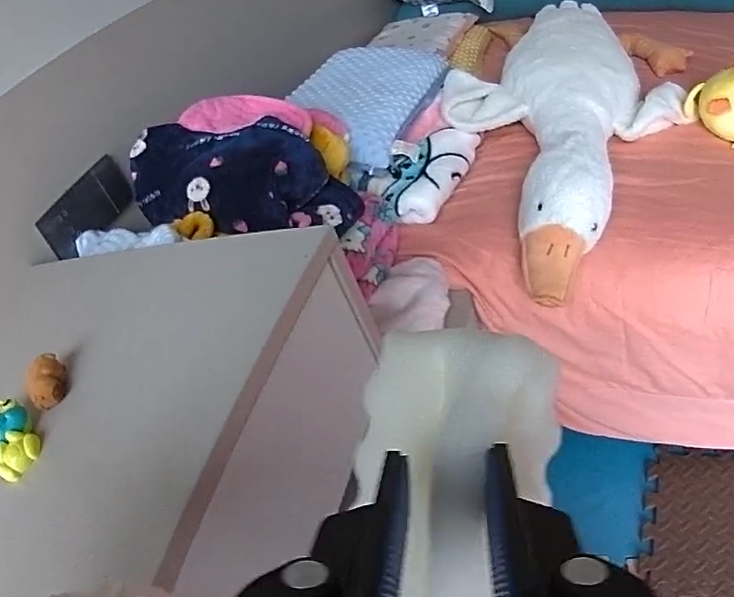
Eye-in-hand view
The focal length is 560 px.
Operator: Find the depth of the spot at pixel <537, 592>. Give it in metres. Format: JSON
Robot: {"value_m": 0.072}
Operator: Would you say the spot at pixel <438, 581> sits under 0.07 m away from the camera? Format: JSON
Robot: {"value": false}
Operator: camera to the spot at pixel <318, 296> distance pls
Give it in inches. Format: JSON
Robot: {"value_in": 17.0}
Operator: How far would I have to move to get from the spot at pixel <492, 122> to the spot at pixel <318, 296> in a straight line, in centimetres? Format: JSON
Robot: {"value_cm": 69.5}
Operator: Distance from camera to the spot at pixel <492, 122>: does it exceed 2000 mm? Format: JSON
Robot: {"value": false}
